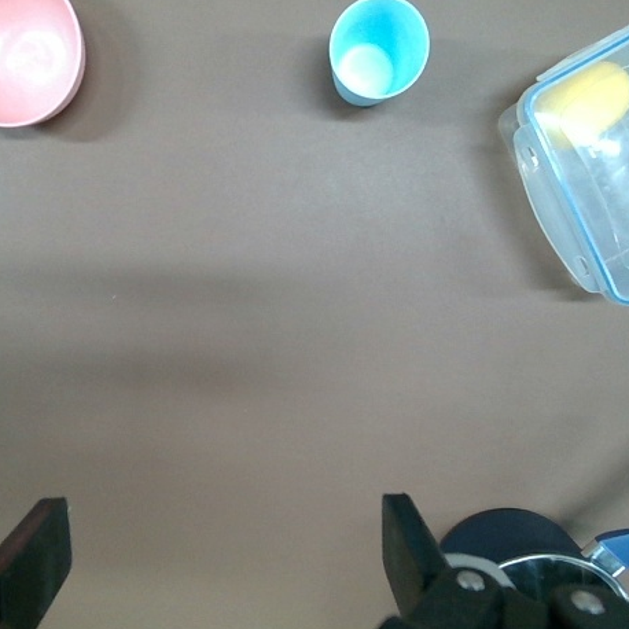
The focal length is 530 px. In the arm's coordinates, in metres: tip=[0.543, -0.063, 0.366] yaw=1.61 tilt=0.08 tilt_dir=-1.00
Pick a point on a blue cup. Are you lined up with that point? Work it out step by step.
Blue cup: at (379, 39)
Where the gripper would land: (274, 309)
Error right in the picture ≈ 0.098 m
Error up in the picture ≈ 0.245 m
Picture right, in the arm's axes = (cos(yaw), sin(yaw)) = (cos(1.61), sin(1.61)) = (-0.039, 0.999)
Picture up, in the arm's axes = (-sin(yaw), cos(yaw)) = (-0.999, -0.039)
Move = error right × picture right + error up × picture up = 0.098 × (-0.039, 0.999) + 0.245 × (-0.999, -0.039) = (-0.249, 0.088) m
Goal = tip + move = (0.543, -0.063) + (-0.249, 0.088) = (0.294, 0.025) m
Length of the move = √((-0.249)² + 0.088²) = 0.264 m
Lined up (within 0.02 m)? 0.264 ≥ 0.02, so no
